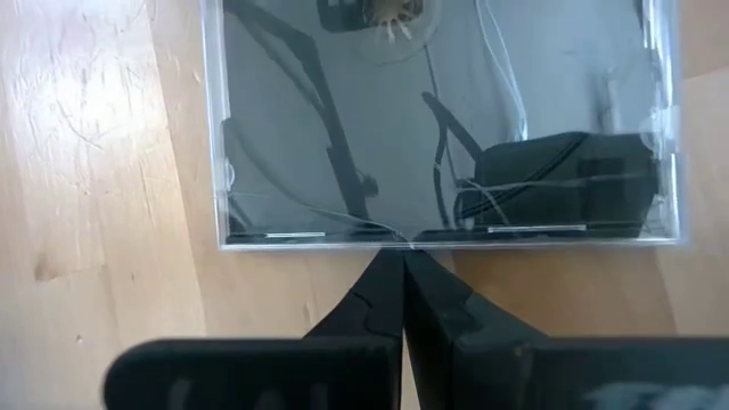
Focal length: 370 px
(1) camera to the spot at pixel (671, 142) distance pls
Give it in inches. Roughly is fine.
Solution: ~3 in.
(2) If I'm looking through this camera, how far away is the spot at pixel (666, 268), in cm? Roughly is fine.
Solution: ~9 cm.
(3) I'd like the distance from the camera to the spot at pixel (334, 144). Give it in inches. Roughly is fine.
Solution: ~4 in.
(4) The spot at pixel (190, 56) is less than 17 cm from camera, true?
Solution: Yes.
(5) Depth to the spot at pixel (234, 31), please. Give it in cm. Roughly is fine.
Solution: ~12 cm.
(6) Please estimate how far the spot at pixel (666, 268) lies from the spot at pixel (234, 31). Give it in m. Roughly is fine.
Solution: ~0.14 m.
